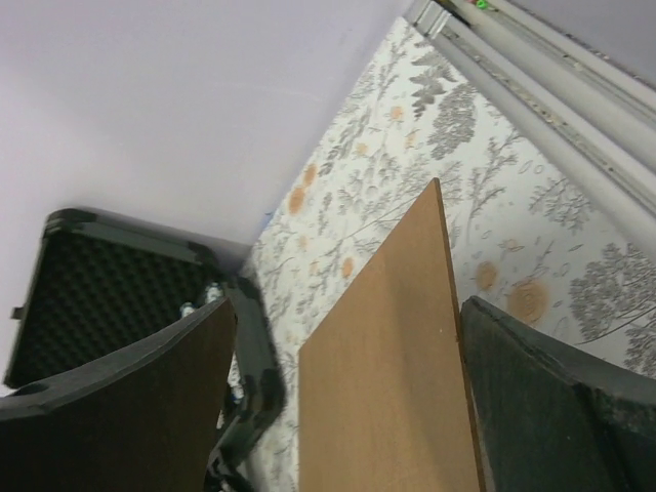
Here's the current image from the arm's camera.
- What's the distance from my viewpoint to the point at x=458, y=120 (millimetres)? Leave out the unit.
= 376
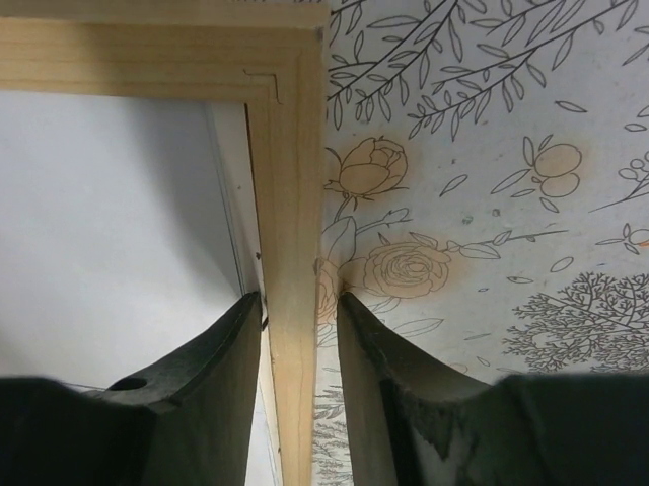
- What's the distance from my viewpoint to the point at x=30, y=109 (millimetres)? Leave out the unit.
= 109
